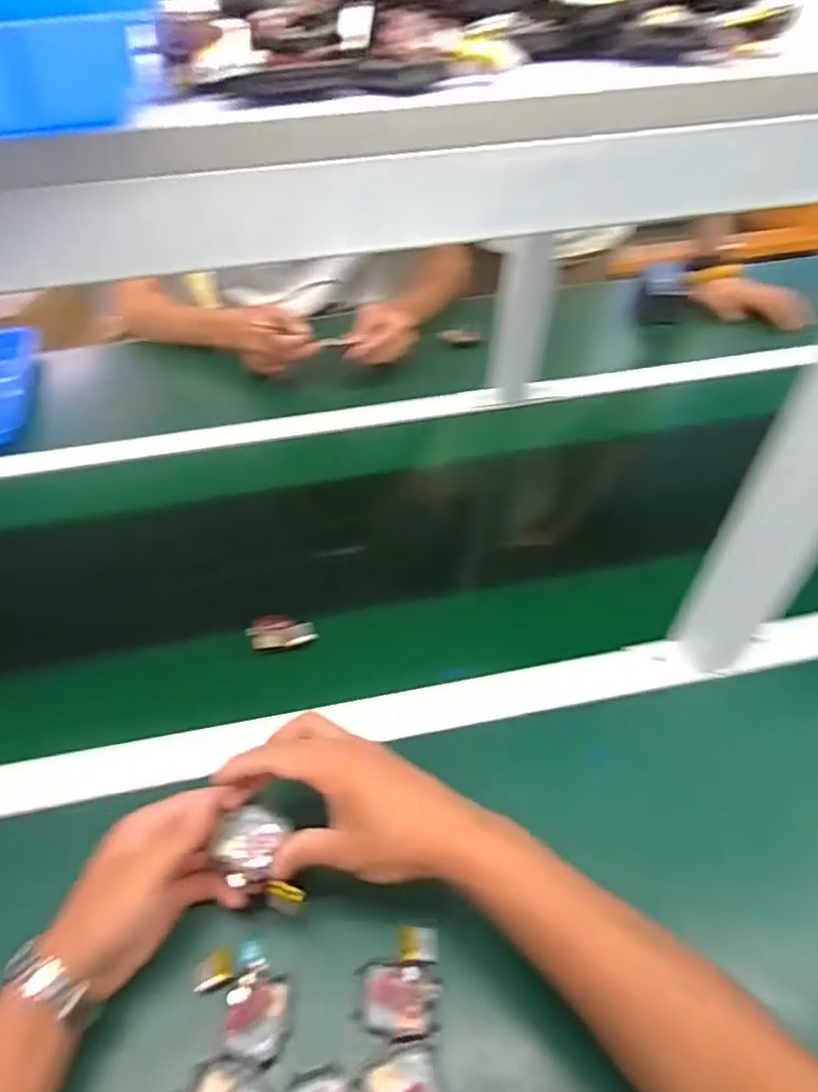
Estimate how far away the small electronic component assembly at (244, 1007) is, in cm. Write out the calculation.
Edges: (253, 941), (253, 1065)
Physical size ≈ 7.5 cm
Apparent size = 1065 - 941 = 124 px
Focal length ≈ 650 px
Depth = focal length * physical size / apparent size = 650 * 7.5 / 124 = 39.3 cm
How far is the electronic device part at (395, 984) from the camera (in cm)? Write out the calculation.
Edges: (401, 927), (401, 1041)
Physical size ≈ 7.0 cm
Apparent size = 1041 - 927 = 114 px
Depth = focal length * physical size / apparent size = 650 * 7.0 / 114 = 39.9 cm
